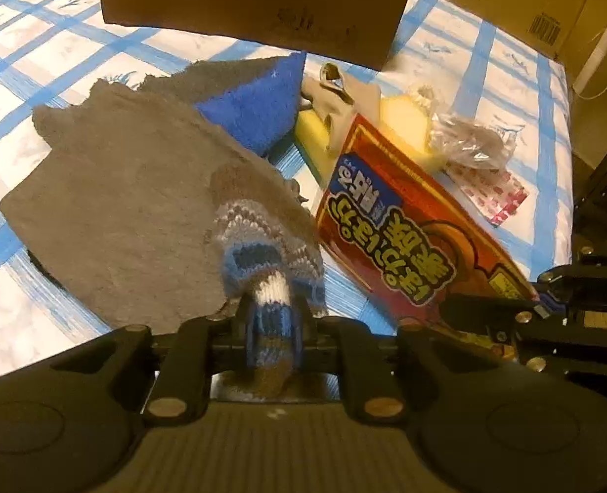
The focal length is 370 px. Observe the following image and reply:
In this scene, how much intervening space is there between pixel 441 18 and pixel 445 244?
501mm

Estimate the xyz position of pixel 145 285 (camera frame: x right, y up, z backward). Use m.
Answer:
(-0.080, -0.021, -0.176)

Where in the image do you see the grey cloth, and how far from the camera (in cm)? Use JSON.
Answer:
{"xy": [129, 194], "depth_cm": 19.4}

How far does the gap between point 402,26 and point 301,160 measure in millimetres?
316

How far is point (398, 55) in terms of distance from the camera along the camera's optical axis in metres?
0.386

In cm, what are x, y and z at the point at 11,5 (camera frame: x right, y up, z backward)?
(-45.9, 37.2, -34.6)

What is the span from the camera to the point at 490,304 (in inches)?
6.11

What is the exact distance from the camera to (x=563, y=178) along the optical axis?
13.17 inches

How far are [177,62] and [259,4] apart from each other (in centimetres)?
10.2

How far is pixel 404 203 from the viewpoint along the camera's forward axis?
6.64 inches

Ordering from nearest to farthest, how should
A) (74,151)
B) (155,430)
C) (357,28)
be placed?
(155,430), (74,151), (357,28)

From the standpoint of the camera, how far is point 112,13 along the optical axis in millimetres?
322

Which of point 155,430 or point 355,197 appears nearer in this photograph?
point 155,430

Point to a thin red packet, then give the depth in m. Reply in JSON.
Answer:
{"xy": [406, 234], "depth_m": 0.178}

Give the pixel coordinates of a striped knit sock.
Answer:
[269,293]

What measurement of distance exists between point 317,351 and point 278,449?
0.144 ft

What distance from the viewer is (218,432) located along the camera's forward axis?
56mm

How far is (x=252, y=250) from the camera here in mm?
148

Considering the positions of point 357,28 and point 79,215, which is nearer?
point 79,215

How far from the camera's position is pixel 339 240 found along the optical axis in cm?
21.7
